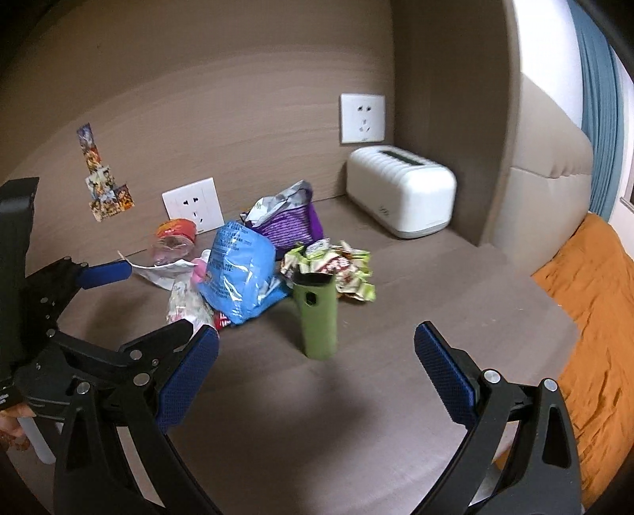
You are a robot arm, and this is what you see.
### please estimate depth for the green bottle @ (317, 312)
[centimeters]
15 centimeters.

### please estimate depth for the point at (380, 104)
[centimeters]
34 centimeters.

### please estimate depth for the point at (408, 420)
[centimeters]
14 centimeters.

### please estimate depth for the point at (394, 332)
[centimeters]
21 centimeters.

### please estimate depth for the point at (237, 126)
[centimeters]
30 centimeters.

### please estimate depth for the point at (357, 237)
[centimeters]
33 centimeters.

